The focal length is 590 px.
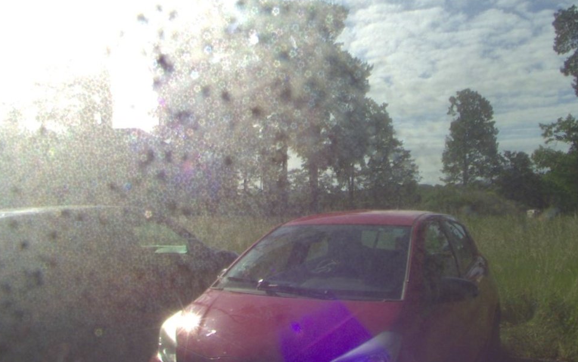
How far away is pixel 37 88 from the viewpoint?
68.1 meters

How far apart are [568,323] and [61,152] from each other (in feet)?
234

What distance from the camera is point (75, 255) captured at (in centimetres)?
463

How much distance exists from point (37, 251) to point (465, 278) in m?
3.19

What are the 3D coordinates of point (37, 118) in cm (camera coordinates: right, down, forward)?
(-3002, -724, 6760)

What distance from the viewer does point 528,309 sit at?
7127 mm

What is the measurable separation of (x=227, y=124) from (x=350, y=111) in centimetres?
1954

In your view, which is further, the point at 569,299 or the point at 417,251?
the point at 569,299

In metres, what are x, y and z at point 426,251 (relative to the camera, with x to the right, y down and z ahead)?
(0.89, 0.45, 3.93)

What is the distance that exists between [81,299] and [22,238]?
621 millimetres

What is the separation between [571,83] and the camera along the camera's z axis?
144 feet

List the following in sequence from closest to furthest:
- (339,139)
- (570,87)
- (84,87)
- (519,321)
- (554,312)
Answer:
(554,312)
(519,321)
(570,87)
(339,139)
(84,87)

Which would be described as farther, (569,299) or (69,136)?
(69,136)

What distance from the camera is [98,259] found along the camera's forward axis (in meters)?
4.65

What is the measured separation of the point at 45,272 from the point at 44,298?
21 centimetres

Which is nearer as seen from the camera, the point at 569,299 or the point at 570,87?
the point at 569,299

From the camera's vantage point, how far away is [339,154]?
161 feet

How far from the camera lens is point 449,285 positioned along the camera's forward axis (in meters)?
3.76

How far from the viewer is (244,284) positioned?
4.04 m

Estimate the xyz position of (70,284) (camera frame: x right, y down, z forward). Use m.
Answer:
(-1.67, 0.75, 4.29)

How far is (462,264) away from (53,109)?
7340 centimetres

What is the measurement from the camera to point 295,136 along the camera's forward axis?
58.4 metres

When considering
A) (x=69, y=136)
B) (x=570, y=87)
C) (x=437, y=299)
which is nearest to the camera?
(x=437, y=299)
